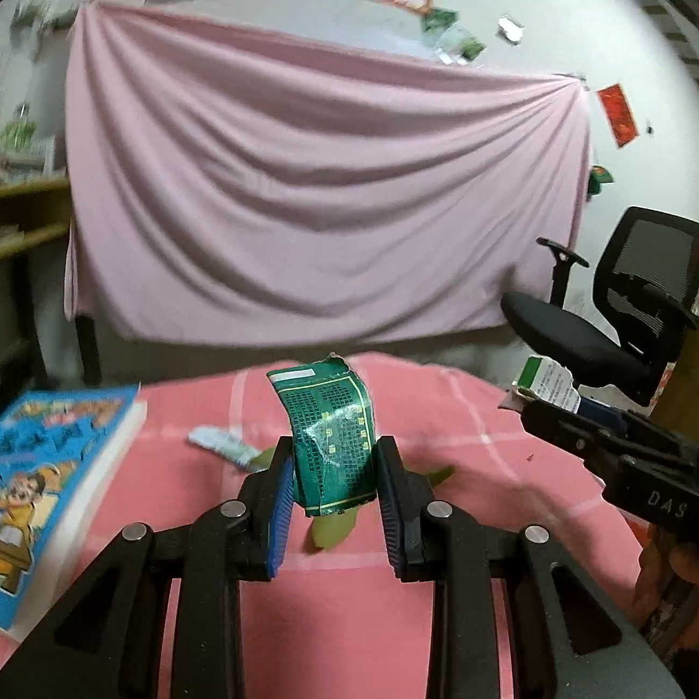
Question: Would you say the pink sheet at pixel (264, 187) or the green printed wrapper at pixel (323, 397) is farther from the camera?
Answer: I'd go with the pink sheet.

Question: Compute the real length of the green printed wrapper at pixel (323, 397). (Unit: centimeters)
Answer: That's around 5.5 cm.

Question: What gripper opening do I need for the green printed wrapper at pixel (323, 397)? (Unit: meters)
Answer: 0.029 m wide.

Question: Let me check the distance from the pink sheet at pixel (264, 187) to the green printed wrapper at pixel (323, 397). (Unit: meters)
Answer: Estimated: 0.867 m.

